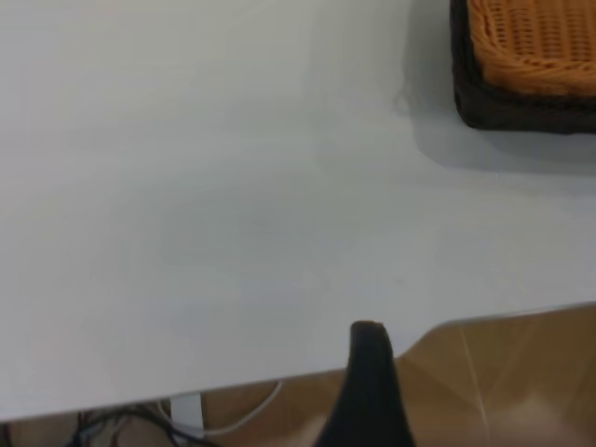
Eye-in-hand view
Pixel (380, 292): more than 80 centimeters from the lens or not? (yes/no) No
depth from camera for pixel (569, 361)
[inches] 53.6
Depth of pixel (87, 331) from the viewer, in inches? 18.0
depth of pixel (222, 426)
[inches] 49.8
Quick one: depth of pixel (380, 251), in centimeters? 48.9
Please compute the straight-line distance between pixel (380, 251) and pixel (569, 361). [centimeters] 107.8
